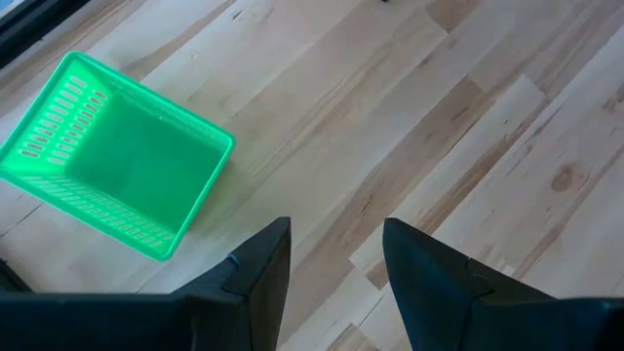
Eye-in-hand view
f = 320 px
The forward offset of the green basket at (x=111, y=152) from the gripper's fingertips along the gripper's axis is 19 centimetres.
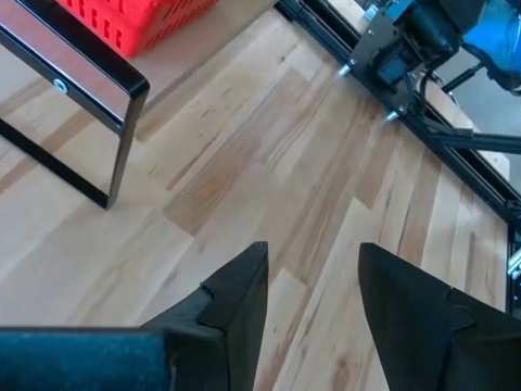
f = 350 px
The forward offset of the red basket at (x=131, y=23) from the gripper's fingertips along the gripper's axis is 8 centimetres.
